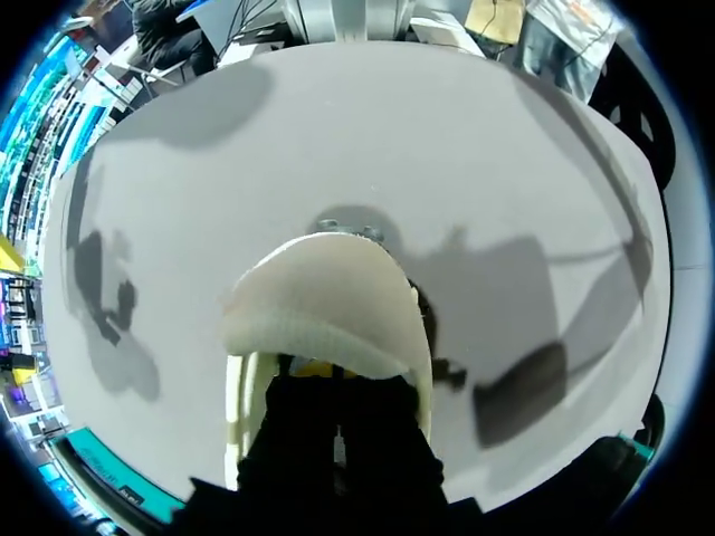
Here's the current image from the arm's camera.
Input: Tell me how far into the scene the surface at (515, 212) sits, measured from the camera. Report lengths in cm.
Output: That's 15.6 cm.
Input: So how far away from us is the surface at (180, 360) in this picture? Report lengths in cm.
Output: 15.8 cm from the camera.
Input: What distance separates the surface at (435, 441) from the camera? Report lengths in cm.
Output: It's about 14.4 cm away.
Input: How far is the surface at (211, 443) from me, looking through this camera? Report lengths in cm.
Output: It's 15.0 cm away.
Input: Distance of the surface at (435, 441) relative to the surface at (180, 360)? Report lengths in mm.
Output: They're about 227 mm apart.
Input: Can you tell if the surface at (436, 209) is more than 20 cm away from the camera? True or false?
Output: False.
